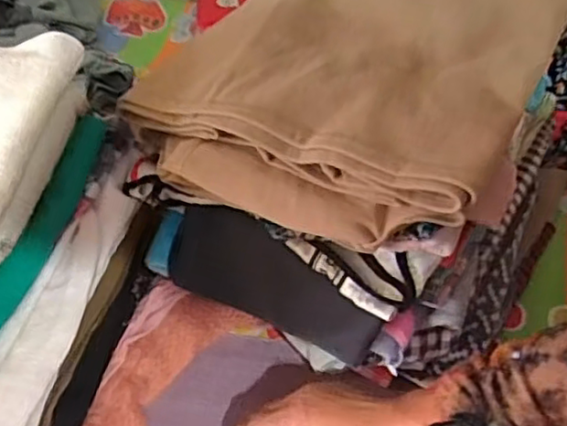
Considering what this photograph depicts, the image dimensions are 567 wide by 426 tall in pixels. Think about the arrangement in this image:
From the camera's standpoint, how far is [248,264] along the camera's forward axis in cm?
52.4

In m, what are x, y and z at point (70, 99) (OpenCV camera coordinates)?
(-0.159, -0.082, 0.484)

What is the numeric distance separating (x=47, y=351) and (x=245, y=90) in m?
0.236

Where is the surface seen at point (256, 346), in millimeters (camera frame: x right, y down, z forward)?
(-28, 133, 618)

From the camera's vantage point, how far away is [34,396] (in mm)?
399

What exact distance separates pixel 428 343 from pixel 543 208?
1.055 feet

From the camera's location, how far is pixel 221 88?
1.627 feet

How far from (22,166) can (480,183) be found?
303 mm

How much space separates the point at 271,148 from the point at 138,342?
22.7 cm

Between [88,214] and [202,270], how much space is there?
10.4cm

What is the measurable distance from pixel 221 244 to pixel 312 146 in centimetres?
13.4

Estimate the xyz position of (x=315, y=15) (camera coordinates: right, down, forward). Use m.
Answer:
(0.023, -0.153, 0.542)

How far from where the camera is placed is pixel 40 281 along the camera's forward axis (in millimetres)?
456

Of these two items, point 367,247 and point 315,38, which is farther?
point 315,38

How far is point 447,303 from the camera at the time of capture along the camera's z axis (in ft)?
1.576

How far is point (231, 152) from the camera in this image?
1.544 feet

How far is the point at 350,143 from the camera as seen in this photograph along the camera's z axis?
43.6 centimetres

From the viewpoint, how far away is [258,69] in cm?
50.7

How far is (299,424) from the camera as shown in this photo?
1.532 ft

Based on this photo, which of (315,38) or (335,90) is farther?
(315,38)
